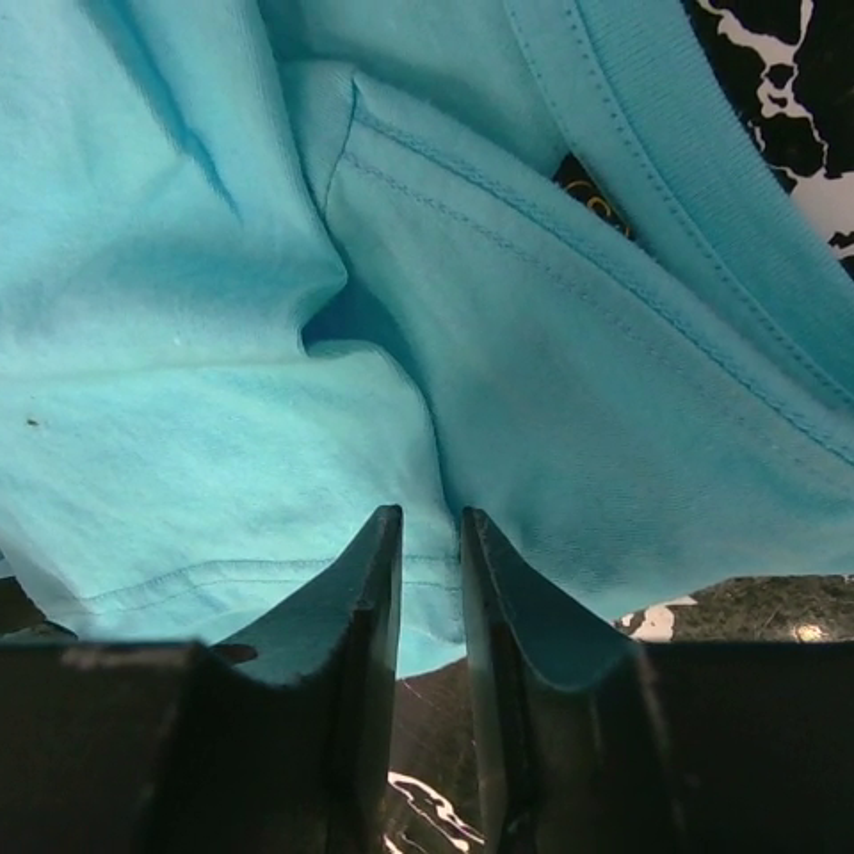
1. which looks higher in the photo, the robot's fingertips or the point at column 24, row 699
the robot's fingertips
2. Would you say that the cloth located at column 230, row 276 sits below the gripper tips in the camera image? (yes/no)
no
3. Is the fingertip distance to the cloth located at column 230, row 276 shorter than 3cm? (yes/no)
no
